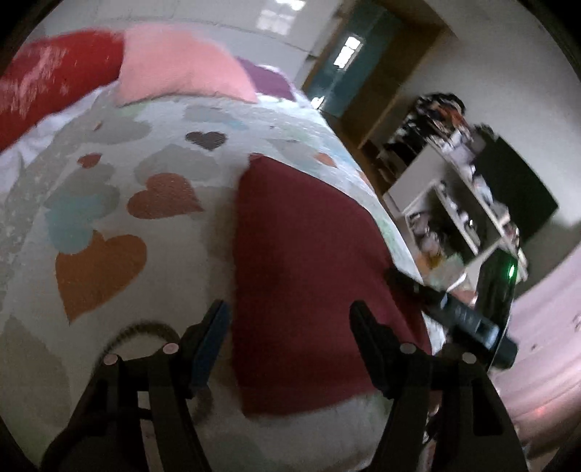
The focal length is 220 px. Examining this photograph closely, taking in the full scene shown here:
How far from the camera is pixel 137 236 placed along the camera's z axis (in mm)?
201

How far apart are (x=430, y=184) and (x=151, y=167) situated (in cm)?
166.3

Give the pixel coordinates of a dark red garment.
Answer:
[305,276]

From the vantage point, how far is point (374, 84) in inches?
84.94

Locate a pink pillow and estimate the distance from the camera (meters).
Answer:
[182, 69], 0.366 meters

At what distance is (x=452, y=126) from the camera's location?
4.293 feet

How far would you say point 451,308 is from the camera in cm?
14.5

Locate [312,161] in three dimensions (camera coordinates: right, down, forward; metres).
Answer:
(0.051, -0.178, 0.453)

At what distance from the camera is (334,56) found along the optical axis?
210.0cm

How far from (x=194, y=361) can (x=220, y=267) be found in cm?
16.3

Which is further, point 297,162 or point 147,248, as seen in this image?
point 297,162

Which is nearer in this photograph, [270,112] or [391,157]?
[270,112]

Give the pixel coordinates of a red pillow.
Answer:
(55, 84)

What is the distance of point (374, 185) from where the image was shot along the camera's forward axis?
6.163 ft

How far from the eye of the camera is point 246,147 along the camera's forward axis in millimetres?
389

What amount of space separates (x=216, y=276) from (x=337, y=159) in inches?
17.42

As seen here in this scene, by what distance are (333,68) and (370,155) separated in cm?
137.7

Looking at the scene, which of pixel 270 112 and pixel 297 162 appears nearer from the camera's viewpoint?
pixel 297 162

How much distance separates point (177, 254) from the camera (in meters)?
0.212

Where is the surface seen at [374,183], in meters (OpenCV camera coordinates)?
(0.794, -0.564, 1.908)
